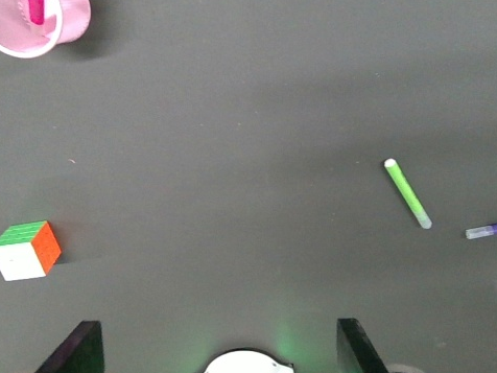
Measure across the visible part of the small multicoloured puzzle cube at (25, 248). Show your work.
Physical span ≈ 8.7 cm
Edges: (14, 226), (39, 277)
Span in the image = √((39 − 14)² + (277 − 226)²) = 57 px
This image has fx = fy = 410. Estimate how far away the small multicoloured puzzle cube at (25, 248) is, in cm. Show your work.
Distance from the camera = focal length × physical span / span in the image = 410 × 8.7 / 57 = 62.6 cm
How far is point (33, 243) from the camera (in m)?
0.573
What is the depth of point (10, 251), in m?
0.570
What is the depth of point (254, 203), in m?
0.601
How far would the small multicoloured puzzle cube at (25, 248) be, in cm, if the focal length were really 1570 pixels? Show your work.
Distance from the camera = focal length × physical span / span in the image = 1570 × 8.7 / 57 = 239.6 cm
